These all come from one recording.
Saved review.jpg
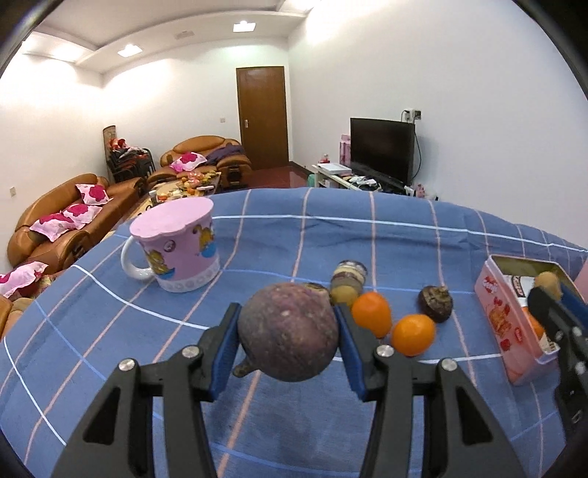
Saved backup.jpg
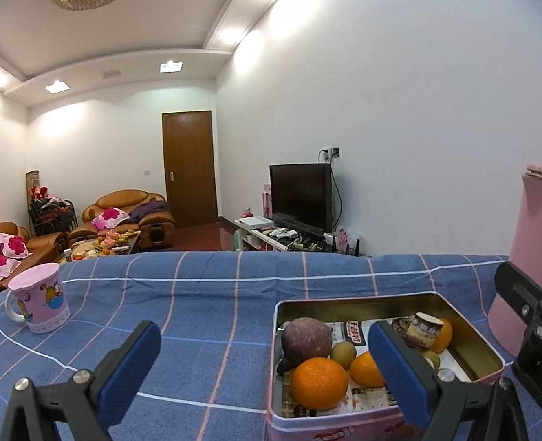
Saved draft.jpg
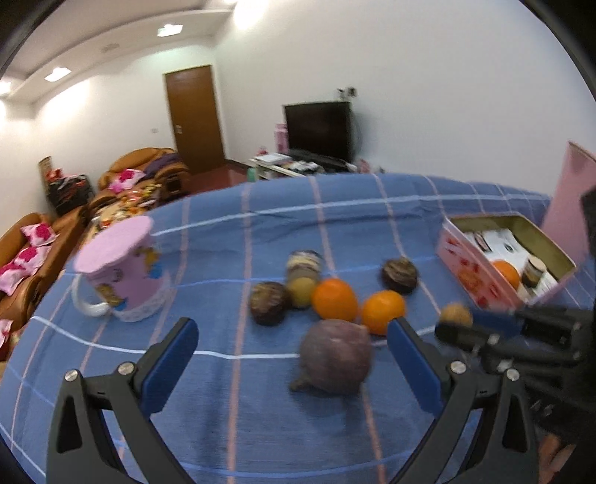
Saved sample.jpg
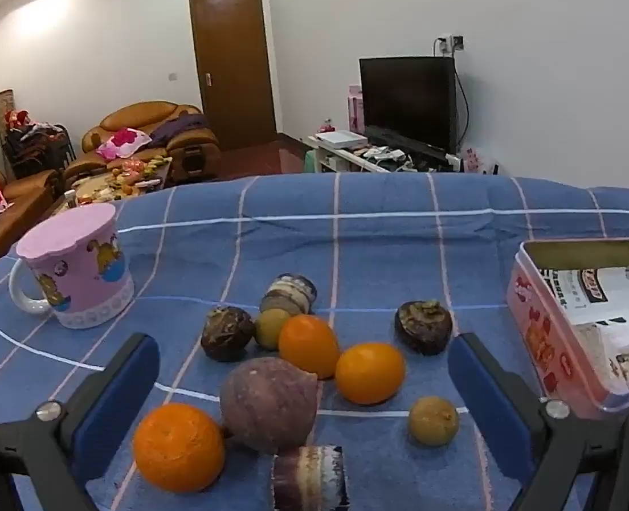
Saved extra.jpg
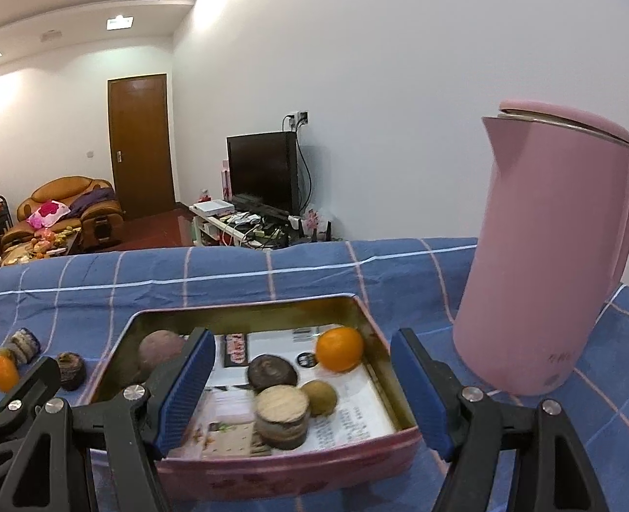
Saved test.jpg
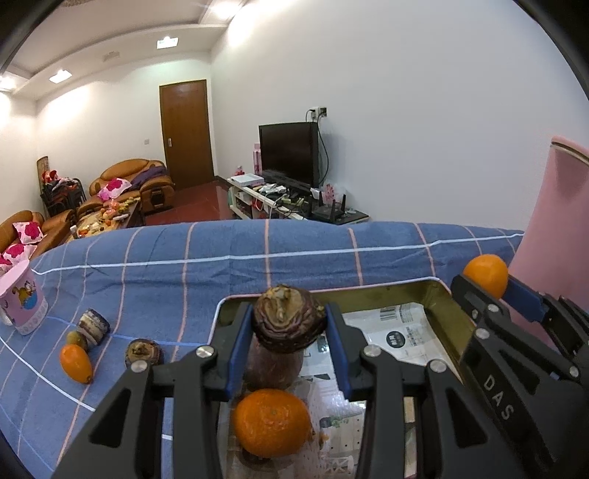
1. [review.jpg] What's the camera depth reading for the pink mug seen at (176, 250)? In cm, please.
Approx. 20.7 centimetres.
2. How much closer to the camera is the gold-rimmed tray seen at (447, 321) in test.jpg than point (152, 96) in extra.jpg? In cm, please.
321.3 centimetres.
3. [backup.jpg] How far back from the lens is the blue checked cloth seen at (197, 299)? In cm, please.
Approx. 30.5 centimetres.
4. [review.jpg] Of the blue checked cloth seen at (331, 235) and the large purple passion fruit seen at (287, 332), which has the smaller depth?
The large purple passion fruit.
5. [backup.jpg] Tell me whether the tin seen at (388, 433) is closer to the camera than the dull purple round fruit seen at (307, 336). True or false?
True.
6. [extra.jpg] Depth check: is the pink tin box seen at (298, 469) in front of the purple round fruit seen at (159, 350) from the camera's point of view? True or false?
True.
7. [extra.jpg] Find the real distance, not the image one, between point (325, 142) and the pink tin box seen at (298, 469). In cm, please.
Approx. 151.4 centimetres.
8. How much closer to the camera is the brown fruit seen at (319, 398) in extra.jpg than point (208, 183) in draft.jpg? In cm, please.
306.9 centimetres.
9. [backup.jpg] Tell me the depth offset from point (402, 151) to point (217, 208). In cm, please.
Approx. 337.4 centimetres.
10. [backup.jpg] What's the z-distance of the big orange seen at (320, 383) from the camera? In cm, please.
Approx. 15.3 centimetres.
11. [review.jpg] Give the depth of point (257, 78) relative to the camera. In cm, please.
Approx. 320.1 centimetres.
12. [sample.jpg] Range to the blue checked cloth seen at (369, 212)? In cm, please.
Approx. 30.3 centimetres.
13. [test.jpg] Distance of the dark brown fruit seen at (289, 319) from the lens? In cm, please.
Approx. 10.2 centimetres.
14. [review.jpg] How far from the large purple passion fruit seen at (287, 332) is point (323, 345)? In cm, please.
Approx. 1.6 centimetres.
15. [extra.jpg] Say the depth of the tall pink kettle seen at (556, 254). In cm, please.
Approx. 14.7 centimetres.
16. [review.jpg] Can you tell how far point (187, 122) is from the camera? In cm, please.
Approx. 323.9 centimetres.
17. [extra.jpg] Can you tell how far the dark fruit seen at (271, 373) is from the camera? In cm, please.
Approx. 20.1 centimetres.
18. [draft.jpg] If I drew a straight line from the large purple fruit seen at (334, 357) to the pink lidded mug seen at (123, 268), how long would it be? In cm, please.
Approx. 18.9 centimetres.
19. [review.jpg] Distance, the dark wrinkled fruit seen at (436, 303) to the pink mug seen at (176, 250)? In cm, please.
Approx. 25.9 centimetres.
